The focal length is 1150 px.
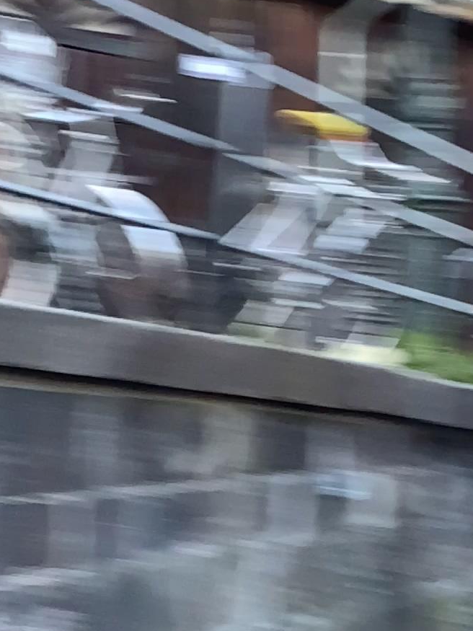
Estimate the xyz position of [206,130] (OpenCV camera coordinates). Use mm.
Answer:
(-102, -612, 3853)

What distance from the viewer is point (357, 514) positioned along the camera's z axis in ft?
14.1

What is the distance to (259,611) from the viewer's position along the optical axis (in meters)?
3.85

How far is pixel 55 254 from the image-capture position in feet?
13.4

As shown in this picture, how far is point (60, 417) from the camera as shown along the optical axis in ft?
10.4

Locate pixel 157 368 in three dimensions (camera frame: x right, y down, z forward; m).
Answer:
(-0.23, 0.16, 3.42)

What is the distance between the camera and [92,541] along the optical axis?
325 centimetres

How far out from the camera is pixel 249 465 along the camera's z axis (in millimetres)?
3818

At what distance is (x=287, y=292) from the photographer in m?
4.59

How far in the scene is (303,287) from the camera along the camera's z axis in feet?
15.4

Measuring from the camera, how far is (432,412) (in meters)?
4.48
